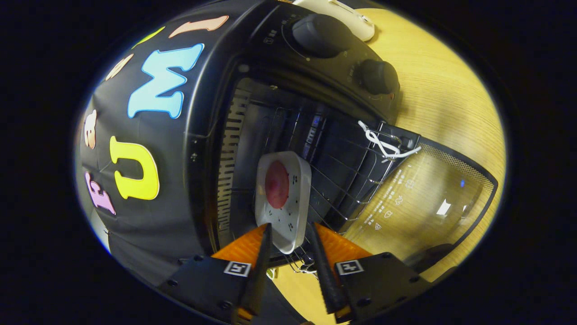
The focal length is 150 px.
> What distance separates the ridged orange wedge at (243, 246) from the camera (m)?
Its depth is about 0.090 meters.
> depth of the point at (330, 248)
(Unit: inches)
3.5 inches from the camera.
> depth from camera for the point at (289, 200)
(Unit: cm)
Estimated at 18.5 centimeters.
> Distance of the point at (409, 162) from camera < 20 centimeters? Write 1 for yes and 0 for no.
1
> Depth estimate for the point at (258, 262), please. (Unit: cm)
6.9 centimeters, roughly.
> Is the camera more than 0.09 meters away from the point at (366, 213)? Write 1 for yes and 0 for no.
1
